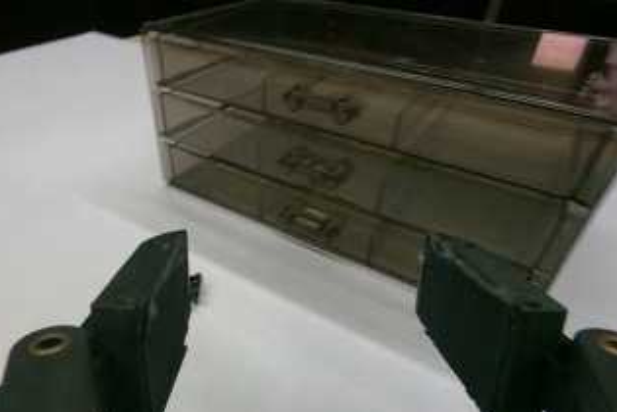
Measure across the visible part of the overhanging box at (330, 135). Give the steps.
Actual span ≈ 22.9 cm
Edges: (154, 113), (613, 172)
Apparent span = √((613 − 154)² + (172 − 113)²) = 463 px
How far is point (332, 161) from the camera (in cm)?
21.0
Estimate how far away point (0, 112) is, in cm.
39.4
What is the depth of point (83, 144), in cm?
34.6
